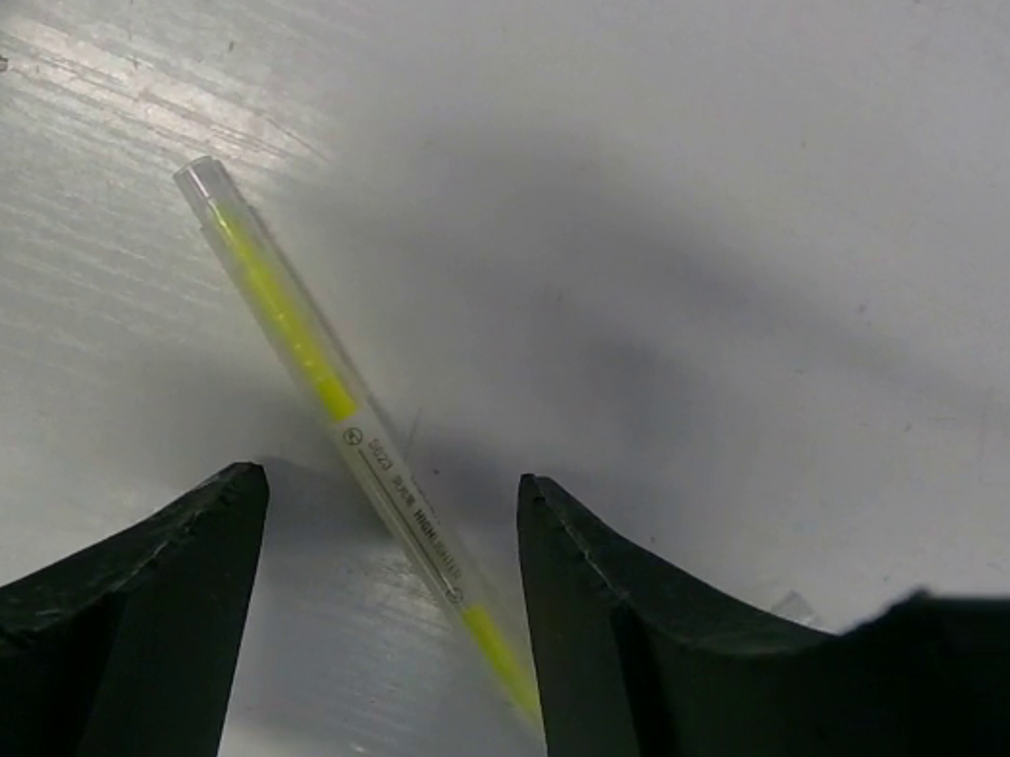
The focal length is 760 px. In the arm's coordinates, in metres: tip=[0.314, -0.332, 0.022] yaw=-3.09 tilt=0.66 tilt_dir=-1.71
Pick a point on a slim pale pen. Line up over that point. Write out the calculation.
Slim pale pen: pixel (234, 232)
Where the gripper would land: (382, 478)
Offset right in the image ≈ -0.027 m
Offset up in the image ≈ 0.049 m
Image right, in the arm's axes = (cos(yaw), sin(yaw)) = (cos(-3.09), sin(-3.09)) = (-0.999, -0.052)
Image up, in the arm's axes = (-sin(yaw), cos(yaw)) = (0.052, -0.999)
Move = offset right × image right + offset up × image up = -0.027 × (-0.999, -0.052) + 0.049 × (0.052, -0.999) = (0.030, -0.048) m
Goal = tip + move = (0.314, -0.332) + (0.030, -0.048) = (0.344, -0.380) m
Length of the move = √(0.030² + (-0.048)²) = 0.057 m
Lined up to begin with (within 0.02 m)? 0.057 ≥ 0.02, so no
